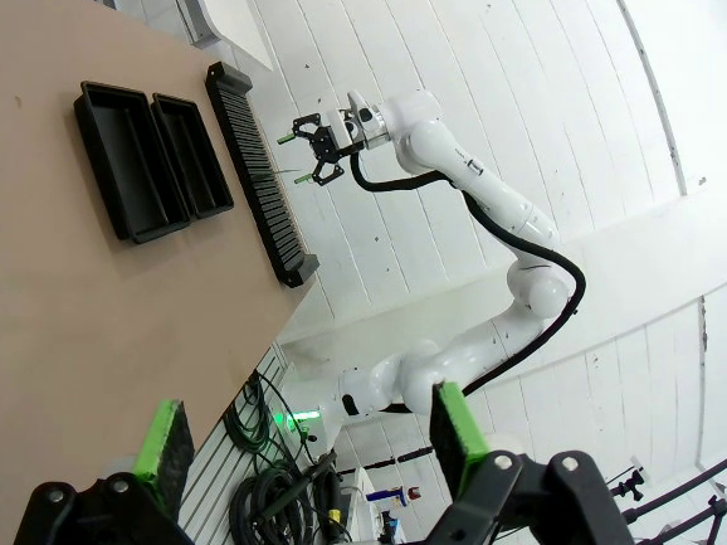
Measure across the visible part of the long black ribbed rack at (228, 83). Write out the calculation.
Actual span ≈ 47.2 cm
Edge pixels: (220, 63), (302, 284)
Apparent span = √((302 − 220)² + (284 − 63)²) = 236 px
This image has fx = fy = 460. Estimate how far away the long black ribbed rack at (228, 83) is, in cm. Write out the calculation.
Distance = focal length × actual span ÷ apparent span = 460 × 47.2 ÷ 236 = 92.0 cm
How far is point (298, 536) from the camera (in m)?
0.822
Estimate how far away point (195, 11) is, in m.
1.104
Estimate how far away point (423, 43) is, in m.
1.884
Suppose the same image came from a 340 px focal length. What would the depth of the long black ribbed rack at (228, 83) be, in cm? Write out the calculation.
Distance = focal length × actual span ÷ apparent span = 340 × 47.2 ÷ 236 = 68.0 cm
